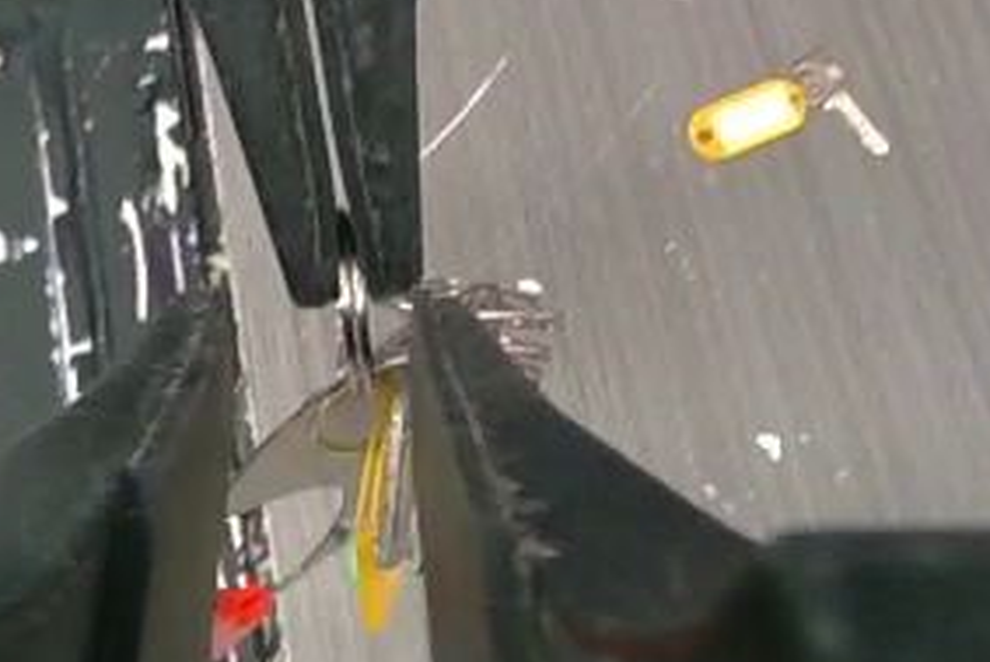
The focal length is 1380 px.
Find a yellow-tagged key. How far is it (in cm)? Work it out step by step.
Position in the image: (750, 120)
Opposite edges: (695, 143), (807, 93)
Size in pixels = √((807 − 695)² + (143 − 93)²) = 123 px
Physical size ≈ 4.9 cm
Depth = focal length × physical size / size in pixels = 1380 × 4.9 / 123 = 55.0 cm
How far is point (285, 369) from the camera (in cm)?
53.4
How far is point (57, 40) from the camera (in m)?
0.583
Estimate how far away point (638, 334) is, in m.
0.527
